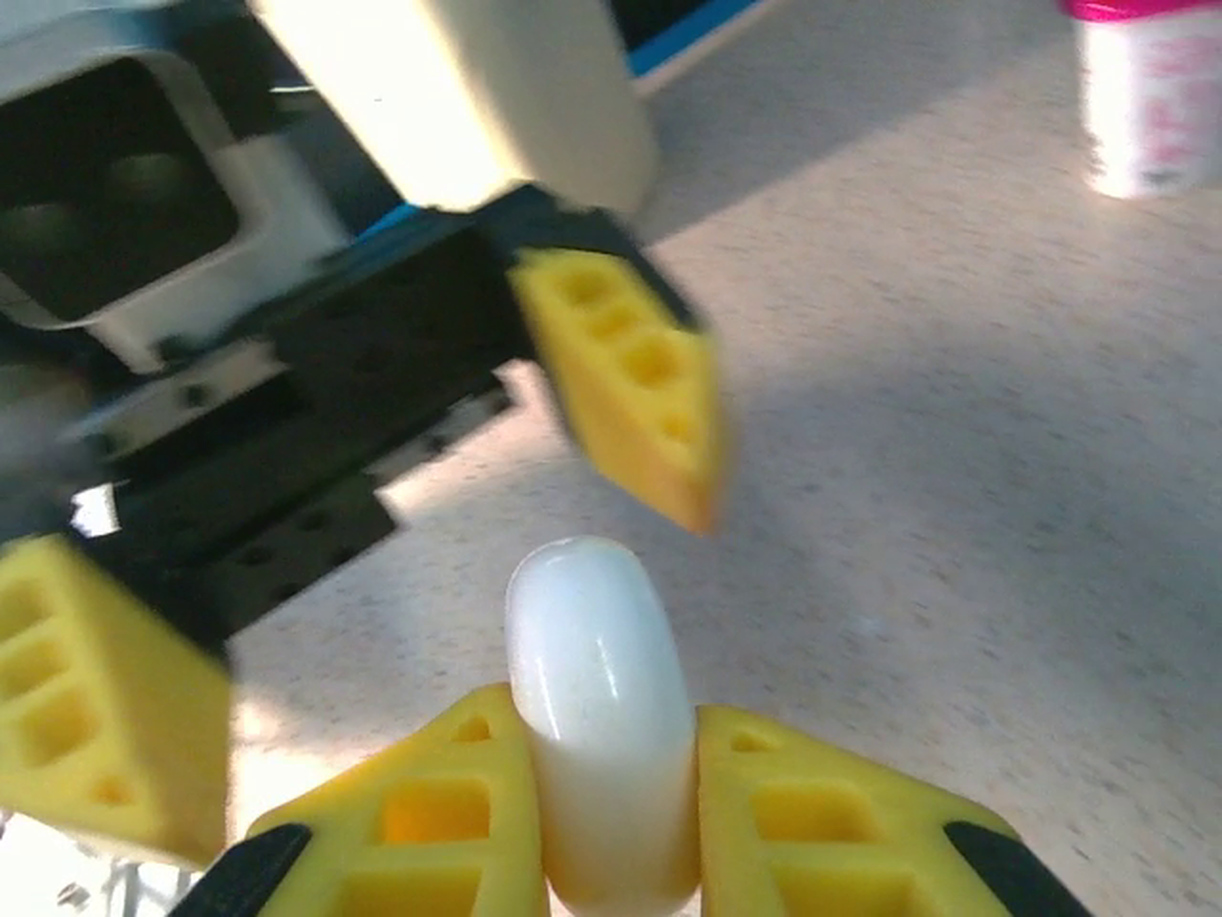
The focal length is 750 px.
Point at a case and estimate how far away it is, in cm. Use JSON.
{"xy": [596, 669], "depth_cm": 8.0}
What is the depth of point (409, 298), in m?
0.171
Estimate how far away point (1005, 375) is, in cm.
30.1
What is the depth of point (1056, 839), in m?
0.211
